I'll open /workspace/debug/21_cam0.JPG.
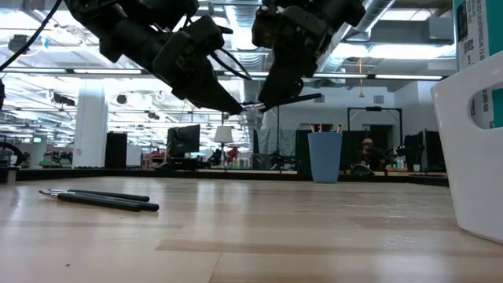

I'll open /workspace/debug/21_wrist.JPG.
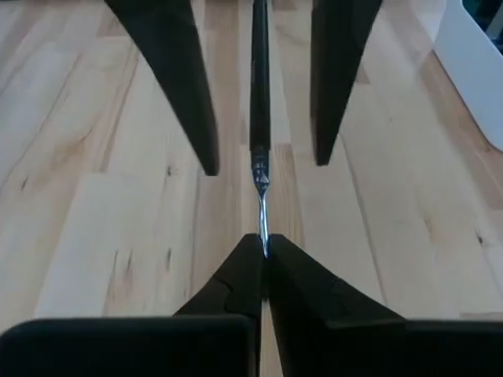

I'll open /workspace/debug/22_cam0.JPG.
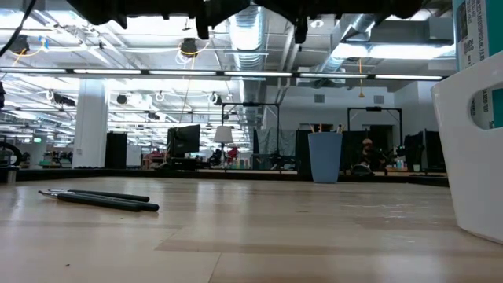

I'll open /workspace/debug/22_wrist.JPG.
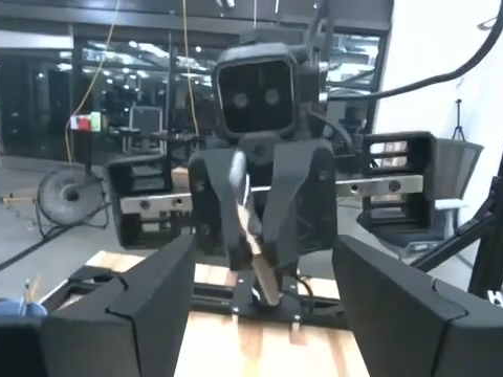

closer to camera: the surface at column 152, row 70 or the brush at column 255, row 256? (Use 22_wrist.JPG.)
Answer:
the brush at column 255, row 256
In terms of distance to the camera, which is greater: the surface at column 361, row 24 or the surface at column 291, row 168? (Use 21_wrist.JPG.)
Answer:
the surface at column 291, row 168
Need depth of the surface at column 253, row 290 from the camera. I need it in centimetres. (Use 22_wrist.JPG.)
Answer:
63.2 cm
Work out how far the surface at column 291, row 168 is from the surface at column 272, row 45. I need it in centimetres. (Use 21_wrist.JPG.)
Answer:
18.1 cm
